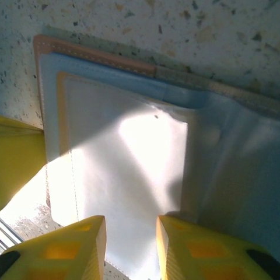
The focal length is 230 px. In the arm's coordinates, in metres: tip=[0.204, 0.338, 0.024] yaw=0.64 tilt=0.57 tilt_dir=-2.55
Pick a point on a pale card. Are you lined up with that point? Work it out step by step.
Pale card: at (127, 175)
Spot straight below the gripper: (138, 219)
Offset right in the image ≈ -0.004 m
Offset up in the image ≈ 0.021 m
Image right, in the arm's axes = (cos(yaw), sin(yaw)) = (cos(0.64), sin(0.64)) = (0.802, 0.597)
Image up, in the arm's axes = (-sin(yaw), cos(yaw)) = (-0.597, 0.802)
Move = offset right × image right + offset up × image up = -0.004 × (0.802, 0.597) + 0.021 × (-0.597, 0.802) = (-0.016, 0.014) m
Goal = tip + move = (0.204, 0.338) + (-0.016, 0.014) = (0.188, 0.352) m
Distance to move = √((-0.016)² + 0.014²) = 0.021 m
Lined up (within 0.02 m)? 0.021 ≥ 0.02, so no
